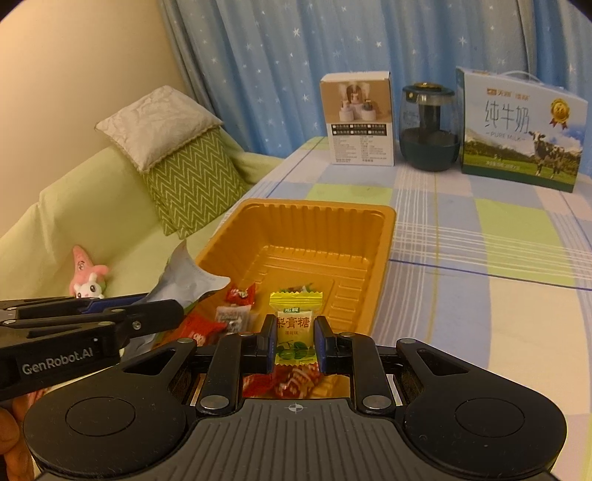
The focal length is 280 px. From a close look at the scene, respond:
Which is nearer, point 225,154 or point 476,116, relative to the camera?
point 476,116

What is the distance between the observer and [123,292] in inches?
36.22

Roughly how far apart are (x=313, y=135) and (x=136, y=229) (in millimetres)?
871

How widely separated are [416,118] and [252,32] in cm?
87.4

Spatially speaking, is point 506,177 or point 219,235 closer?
point 219,235

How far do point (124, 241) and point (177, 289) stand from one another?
1.139 metres

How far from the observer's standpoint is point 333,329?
0.284 metres

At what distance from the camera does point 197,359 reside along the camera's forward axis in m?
0.084

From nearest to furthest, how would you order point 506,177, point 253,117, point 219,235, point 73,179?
point 219,235, point 506,177, point 73,179, point 253,117

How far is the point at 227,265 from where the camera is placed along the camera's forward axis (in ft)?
1.132

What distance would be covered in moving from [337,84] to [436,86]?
0.607ft

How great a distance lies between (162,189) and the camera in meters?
1.013

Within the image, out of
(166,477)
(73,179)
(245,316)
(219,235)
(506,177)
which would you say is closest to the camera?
(166,477)

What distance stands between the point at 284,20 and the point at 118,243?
3.721ft

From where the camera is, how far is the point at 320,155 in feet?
2.009

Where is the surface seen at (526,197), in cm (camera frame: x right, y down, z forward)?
(41.4, -10.5, 36.1)

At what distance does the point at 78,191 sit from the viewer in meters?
0.868

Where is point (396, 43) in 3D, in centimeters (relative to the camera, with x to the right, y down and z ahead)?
(28.3, -59.9, 57.3)

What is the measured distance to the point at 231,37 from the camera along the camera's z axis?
884 millimetres

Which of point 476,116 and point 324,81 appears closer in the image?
point 476,116

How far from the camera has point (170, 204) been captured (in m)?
1.048

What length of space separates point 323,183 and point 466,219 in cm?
26.8

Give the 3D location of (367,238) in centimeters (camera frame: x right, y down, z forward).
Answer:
(8.8, -2.2, 33.3)
